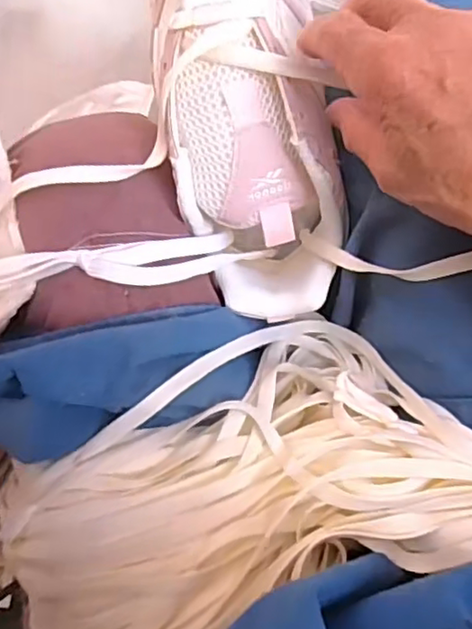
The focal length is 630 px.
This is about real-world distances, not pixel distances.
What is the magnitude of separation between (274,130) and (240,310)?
9.8 centimetres

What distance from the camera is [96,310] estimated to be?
11.81 inches

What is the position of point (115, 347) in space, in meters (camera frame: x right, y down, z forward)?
(-0.054, 0.015, 0.287)

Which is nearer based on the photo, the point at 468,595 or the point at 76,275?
the point at 468,595

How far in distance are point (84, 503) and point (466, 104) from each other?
0.24m

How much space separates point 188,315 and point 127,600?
130 millimetres

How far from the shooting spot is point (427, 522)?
27.3 centimetres

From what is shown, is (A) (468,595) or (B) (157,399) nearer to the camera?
(A) (468,595)

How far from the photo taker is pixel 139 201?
0.30 m

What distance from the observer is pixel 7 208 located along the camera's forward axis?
0.32 m

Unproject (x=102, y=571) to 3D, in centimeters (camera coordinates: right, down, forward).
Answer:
(-6.1, 11.7, 29.8)

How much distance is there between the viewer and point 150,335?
29.4 cm

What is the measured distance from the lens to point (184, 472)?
29.4 centimetres

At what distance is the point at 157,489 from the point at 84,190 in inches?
5.74

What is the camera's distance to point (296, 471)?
0.963 ft

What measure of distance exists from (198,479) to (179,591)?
47mm

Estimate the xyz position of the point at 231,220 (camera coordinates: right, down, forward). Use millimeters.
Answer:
(-2, -46, 303)

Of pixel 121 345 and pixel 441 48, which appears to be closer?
pixel 441 48

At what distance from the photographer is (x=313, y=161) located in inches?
11.08

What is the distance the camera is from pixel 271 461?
0.29m

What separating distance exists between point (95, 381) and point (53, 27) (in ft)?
1.58
